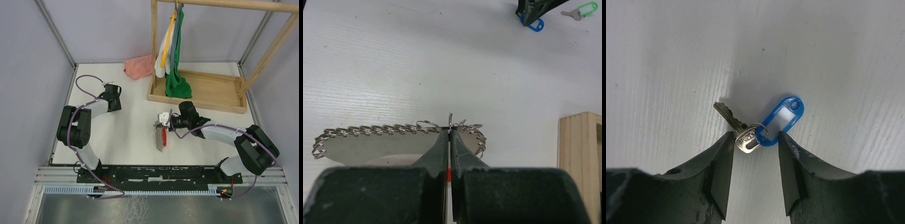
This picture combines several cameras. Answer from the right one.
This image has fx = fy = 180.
Horizontally, the blue plastic tag seen at x=781, y=119 is offset from the gripper to the right.
Compared with the fingertips, the blue-tagged key seen at x=746, y=138 sits off to the side by 0.7 cm to the left.
The axial distance from the jaws to the blue plastic tag seen at x=781, y=119 is 0.9 cm.
